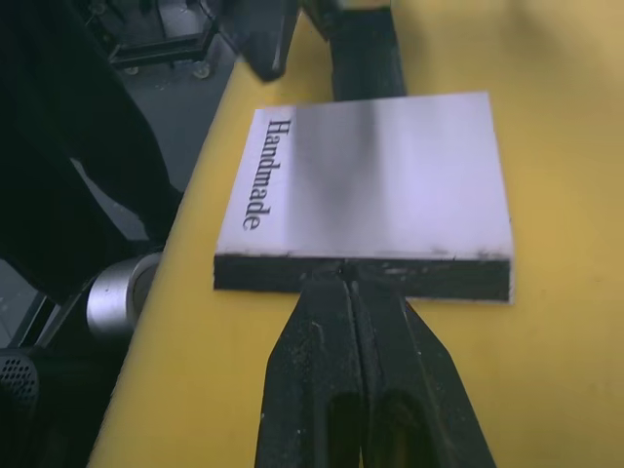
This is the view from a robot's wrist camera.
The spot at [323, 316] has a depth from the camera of 7.1 cm.
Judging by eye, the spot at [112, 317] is 30.6 cm from the camera.
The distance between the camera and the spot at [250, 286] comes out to 11.8 cm.
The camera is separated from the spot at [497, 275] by 10.3 cm.
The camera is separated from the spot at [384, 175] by 12.3 cm.
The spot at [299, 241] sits 11.6 cm from the camera.
